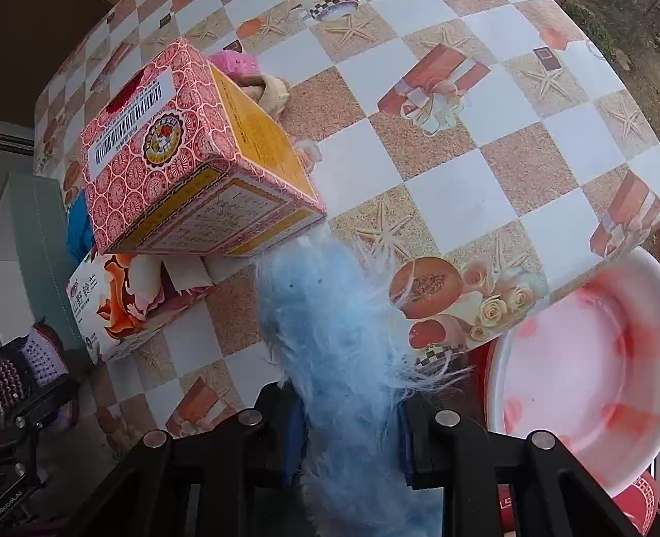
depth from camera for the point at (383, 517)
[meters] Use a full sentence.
The point at (383, 517) sits 0.078 m from the camera.

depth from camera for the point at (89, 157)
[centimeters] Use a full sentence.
The point at (89, 157) lies at roughly 11.8 cm from the camera.

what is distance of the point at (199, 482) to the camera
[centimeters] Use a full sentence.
The distance from the camera to the point at (199, 482) is 6.4 cm.

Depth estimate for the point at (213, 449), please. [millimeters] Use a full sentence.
Seen from the camera, the point at (213, 449) lies at a depth of 65 mm.

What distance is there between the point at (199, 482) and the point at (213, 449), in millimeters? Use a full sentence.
Between the point at (199, 482) and the point at (213, 449), the distance is 12 mm.

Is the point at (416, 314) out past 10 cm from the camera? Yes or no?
yes

